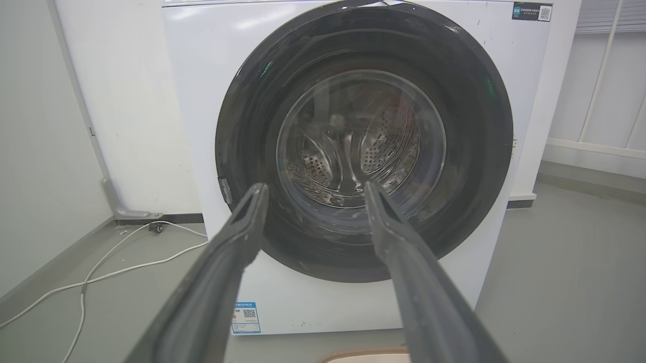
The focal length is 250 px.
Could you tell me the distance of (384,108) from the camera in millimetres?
447

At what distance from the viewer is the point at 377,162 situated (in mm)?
502

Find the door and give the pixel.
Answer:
(484, 151)

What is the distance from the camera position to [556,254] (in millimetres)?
871

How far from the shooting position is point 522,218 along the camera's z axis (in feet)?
3.585

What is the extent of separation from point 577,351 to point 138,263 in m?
1.362

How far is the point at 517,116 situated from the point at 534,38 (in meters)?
0.124

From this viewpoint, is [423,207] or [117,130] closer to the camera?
[423,207]

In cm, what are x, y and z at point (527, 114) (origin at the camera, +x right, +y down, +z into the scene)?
(35.9, -10.5, 42.3)

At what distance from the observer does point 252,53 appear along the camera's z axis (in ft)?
1.173

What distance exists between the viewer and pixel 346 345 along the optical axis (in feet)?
1.982

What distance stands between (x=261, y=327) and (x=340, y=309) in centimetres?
20.0

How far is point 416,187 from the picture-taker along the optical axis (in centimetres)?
50.5

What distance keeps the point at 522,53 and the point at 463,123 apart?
0.146 meters

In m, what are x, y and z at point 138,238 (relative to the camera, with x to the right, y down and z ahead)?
(-0.791, 0.276, 1.069)

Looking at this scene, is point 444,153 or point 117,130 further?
point 117,130

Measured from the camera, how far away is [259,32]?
371mm

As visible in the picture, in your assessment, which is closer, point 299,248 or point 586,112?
point 299,248
